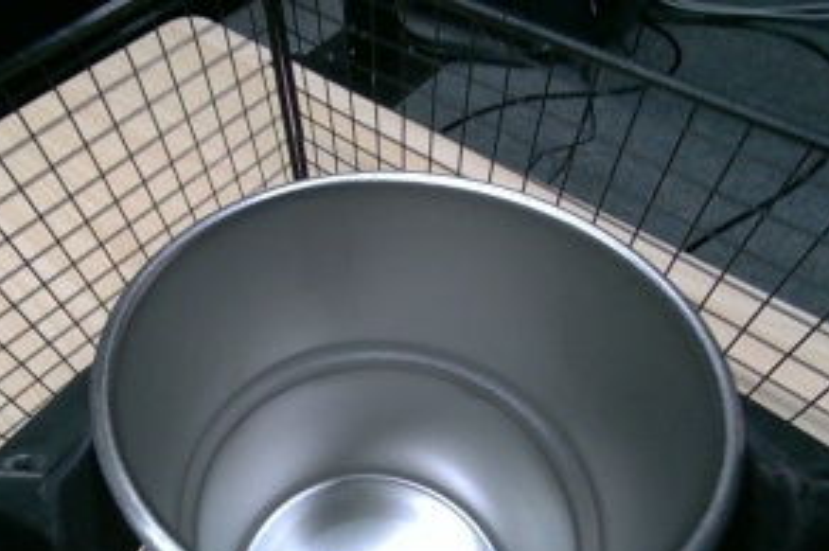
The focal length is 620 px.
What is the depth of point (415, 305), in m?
0.105
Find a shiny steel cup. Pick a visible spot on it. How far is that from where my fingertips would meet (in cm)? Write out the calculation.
Where the fingertips would meet: at (377, 376), depth ≈ 11.2 cm
Shiny steel cup: at (418, 435), depth ≈ 12.4 cm
Forward = object depth - fingertip depth = 12.4 - 11.2 = 1.2 cm
Right of the fingertips ≈ 0.9 cm
Down from the fingertips ≈ 1.3 cm
Straight-line distance = √(forward² + right² + down²) = √(1.2² + 0.9² + 1.3²) = 2.0 cm
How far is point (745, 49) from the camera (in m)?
1.442
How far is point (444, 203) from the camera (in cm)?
9.1
